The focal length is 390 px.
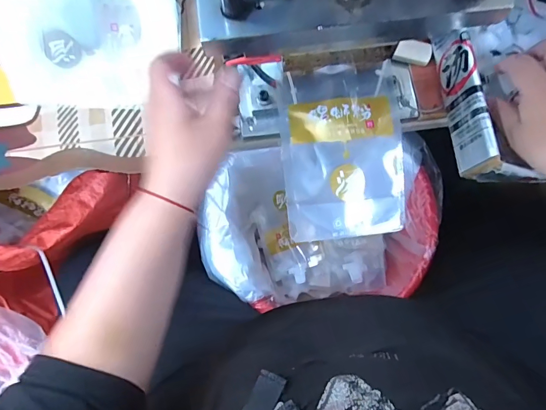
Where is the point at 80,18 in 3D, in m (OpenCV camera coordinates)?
(-0.205, -0.198, 0.413)

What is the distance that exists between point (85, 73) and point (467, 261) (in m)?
0.536

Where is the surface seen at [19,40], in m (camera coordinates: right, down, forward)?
(-0.266, -0.173, 0.405)

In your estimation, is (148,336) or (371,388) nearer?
(371,388)

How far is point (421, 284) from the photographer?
0.576 m

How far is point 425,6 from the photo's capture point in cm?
29.5

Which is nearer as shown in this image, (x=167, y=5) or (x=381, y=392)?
(x=381, y=392)

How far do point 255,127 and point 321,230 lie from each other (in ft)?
0.483

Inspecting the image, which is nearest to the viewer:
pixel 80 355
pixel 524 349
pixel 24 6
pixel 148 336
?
pixel 80 355

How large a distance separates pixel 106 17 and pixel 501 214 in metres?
0.557

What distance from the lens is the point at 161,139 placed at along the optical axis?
1.066 feet

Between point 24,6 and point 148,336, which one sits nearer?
point 148,336

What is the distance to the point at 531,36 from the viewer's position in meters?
0.424

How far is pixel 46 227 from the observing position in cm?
52.9

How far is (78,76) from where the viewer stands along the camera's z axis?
0.425 metres

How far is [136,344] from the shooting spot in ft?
1.061

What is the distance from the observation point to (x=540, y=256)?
500 mm

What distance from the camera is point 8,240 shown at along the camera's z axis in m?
0.558

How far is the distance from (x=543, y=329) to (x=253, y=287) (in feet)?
1.196

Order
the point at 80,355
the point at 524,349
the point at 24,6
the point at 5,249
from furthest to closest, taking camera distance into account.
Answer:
the point at 5,249 > the point at 524,349 > the point at 24,6 > the point at 80,355

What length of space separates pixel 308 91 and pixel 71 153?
0.264 metres

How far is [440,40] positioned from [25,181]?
19.08 inches

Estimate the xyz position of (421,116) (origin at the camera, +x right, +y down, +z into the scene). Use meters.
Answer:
(0.168, -0.100, 0.437)
